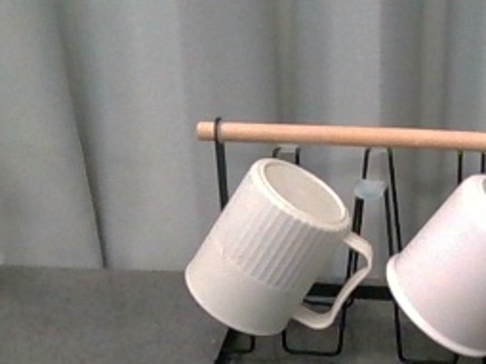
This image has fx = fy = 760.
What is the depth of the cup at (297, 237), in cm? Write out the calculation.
Actual span ≈ 11.5 cm
Edges: (238, 328), (330, 188)
Span in pixels = √((330 - 238)² + (328 - 188)²) = 168 px
Depth = focal length × actual span / span in pixels = 760 × 11.5 / 168 = 52.0 cm
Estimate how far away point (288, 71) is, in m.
0.644
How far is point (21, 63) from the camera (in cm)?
61.1
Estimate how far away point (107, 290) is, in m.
0.685
